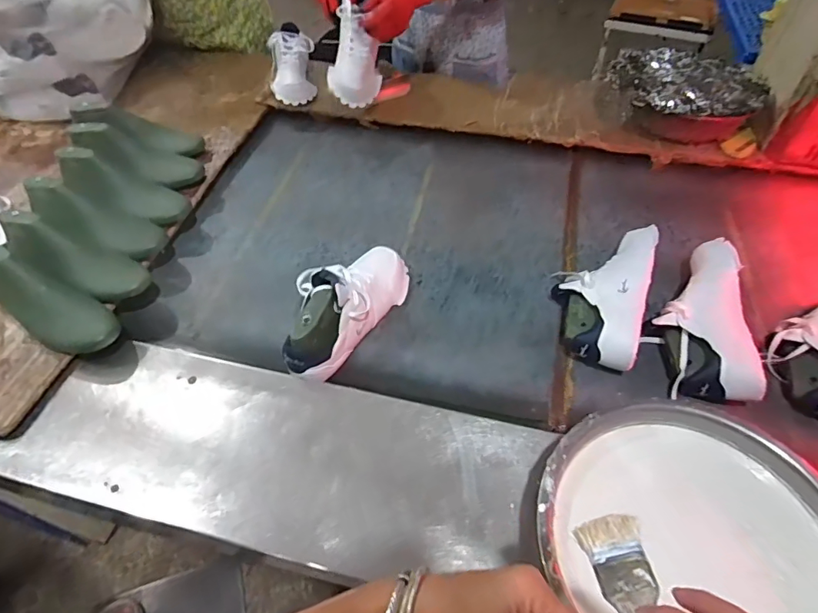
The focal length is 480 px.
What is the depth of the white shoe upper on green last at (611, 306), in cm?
79.9
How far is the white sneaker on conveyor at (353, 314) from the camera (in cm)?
78.5
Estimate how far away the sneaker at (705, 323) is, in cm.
76.4
